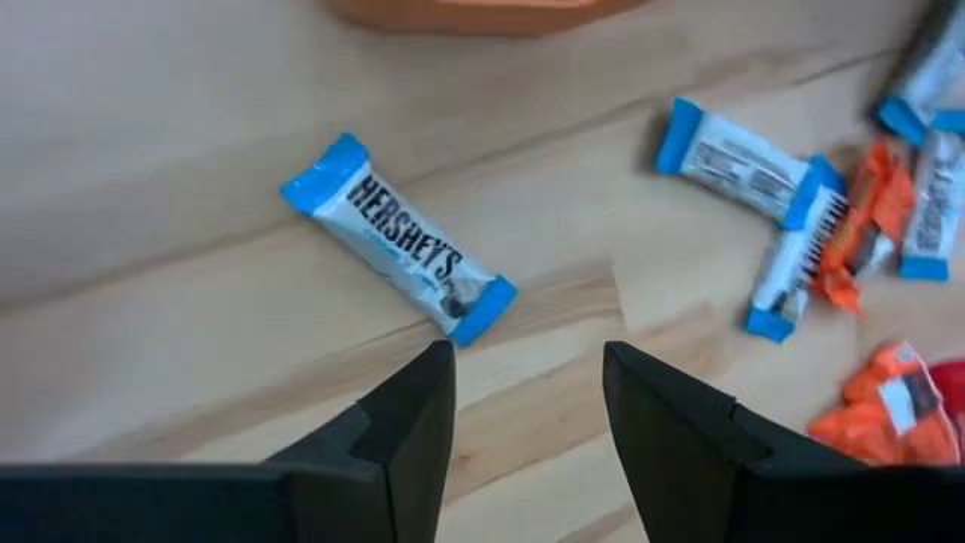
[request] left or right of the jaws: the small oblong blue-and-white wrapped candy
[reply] left
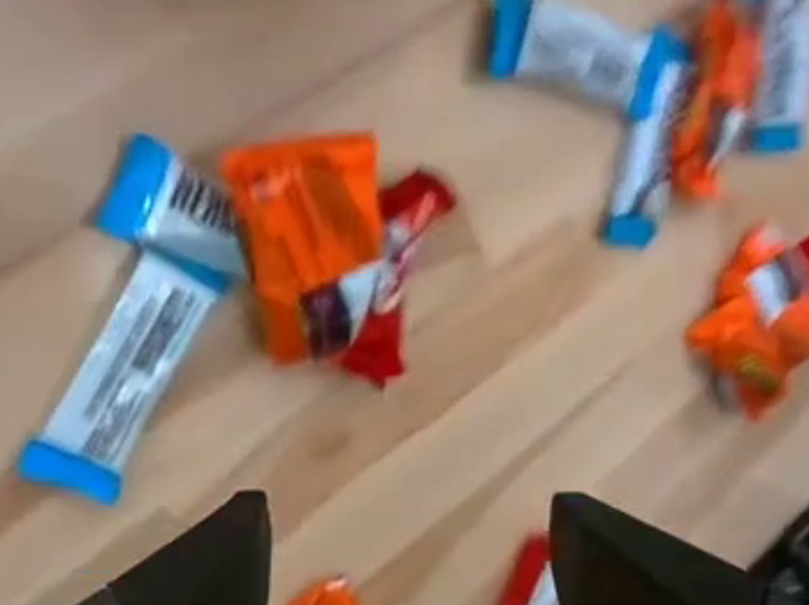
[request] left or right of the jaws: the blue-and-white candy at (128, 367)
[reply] left
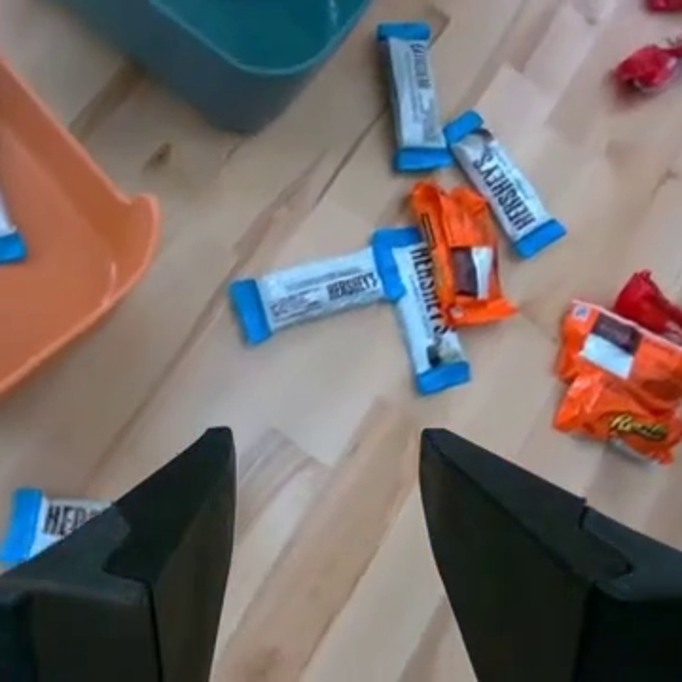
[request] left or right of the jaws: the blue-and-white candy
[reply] left
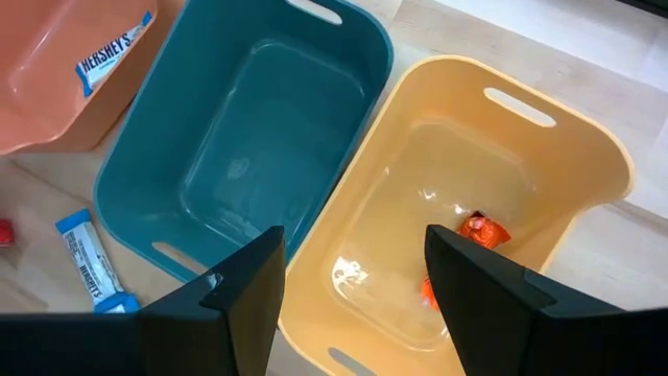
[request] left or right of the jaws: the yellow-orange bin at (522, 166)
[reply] right
